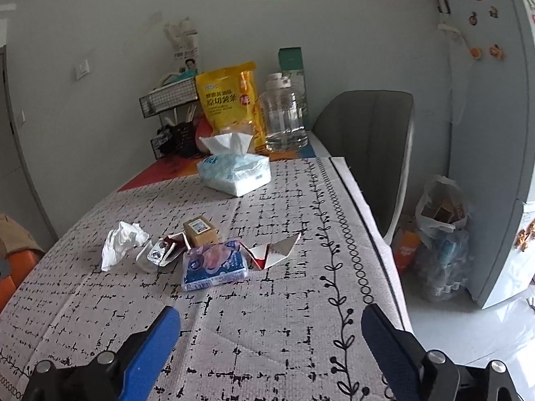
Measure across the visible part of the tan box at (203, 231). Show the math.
True size ≈ 3.8 cm
Opposite edges: (187, 237), (214, 227)
Size in pixels = √((214 - 187)² + (237 - 227)²) = 29 px
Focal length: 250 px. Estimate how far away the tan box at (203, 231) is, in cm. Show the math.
Depth = focal length · true size / size in pixels = 250 · 3.8 / 29 = 32.8 cm
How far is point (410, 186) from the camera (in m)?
1.092
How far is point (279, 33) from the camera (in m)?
0.768
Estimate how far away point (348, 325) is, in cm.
19.8
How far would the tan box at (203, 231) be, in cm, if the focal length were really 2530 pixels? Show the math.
Depth = focal length · true size / size in pixels = 2530 · 3.8 / 29 = 331.5 cm
